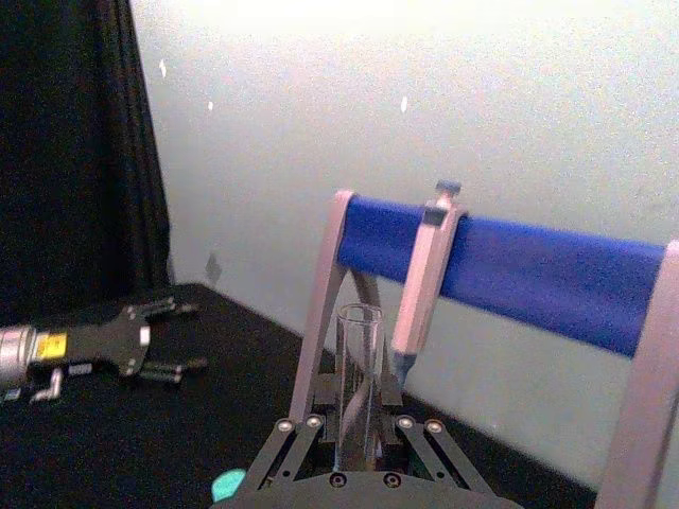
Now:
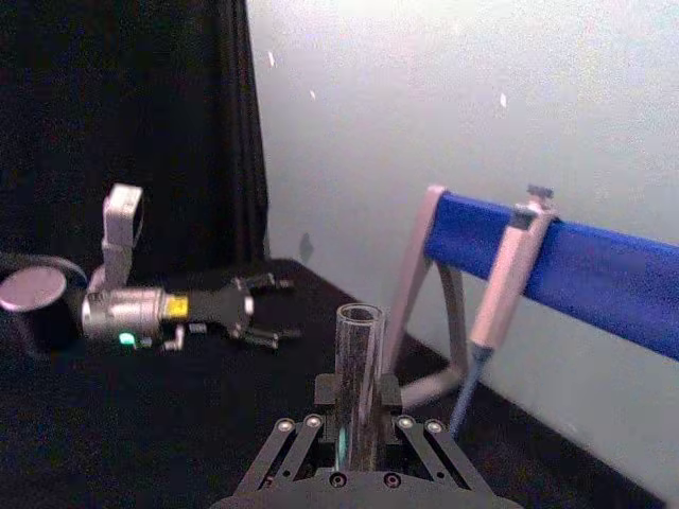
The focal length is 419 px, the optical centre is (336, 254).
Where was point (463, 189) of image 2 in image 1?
[371, 192]
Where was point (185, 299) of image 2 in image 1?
[62, 337]
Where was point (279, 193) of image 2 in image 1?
[180, 213]
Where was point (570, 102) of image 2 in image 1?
[467, 102]
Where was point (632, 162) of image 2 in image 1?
[528, 158]
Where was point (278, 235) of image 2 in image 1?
[182, 259]
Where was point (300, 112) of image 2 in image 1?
[198, 125]
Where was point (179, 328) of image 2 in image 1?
[56, 372]
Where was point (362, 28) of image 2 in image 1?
[258, 34]
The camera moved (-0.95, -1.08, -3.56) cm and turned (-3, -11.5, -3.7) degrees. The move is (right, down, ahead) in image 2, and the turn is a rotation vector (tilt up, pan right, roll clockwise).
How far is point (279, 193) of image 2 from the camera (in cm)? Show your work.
In image 1: (180, 213)
Lens distortion: small
With the camera's turn undone = (180, 213) rotated by (3, 11.5, 3.7) degrees = (273, 186)
Disparity in y = 186 - 193 = -7 px, too small to triangulate
Depth by eye: about 101.5 cm
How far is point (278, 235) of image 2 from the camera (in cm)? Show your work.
In image 1: (182, 259)
Lens distortion: small
With the camera's turn undone = (182, 259) rotated by (3, 11.5, 3.7) degrees = (273, 230)
Disparity in x = 273 - 278 = -5 px, too small to triangulate
Depth by eye: about 106.7 cm
